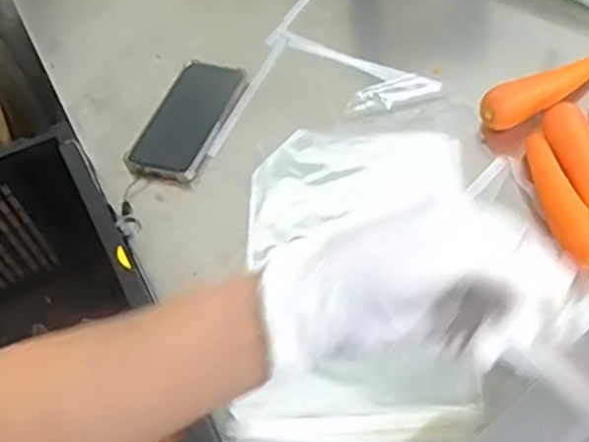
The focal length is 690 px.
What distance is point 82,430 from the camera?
0.329m

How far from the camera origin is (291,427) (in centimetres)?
56.2

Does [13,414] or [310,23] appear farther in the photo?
[310,23]

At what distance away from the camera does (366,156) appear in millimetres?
709

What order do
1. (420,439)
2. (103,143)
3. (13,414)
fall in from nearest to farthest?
(13,414) → (420,439) → (103,143)

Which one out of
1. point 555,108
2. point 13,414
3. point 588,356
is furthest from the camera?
point 555,108

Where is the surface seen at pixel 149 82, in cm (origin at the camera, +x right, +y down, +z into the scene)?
(-16.5, -16.0, 82.9)

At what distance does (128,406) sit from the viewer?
0.326 metres

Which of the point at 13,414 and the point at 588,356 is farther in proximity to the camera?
the point at 588,356

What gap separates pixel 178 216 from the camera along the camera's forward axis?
72.2 centimetres

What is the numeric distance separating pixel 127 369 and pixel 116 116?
54.4 cm

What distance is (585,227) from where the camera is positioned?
24.49 inches

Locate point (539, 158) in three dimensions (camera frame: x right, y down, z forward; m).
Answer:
(0.251, -0.064, 0.682)

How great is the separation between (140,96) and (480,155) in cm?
39.3

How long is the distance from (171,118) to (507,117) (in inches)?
14.44

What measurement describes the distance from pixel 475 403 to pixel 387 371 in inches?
3.06

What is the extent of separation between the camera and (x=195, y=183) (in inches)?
29.22

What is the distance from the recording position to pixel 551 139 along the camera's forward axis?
68.4cm

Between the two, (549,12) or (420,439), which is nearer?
(420,439)

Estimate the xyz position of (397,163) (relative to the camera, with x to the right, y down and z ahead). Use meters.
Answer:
(0.105, -0.058, 0.693)

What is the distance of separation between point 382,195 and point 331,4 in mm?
342

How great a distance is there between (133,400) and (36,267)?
55.7 centimetres

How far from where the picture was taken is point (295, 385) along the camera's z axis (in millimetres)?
579
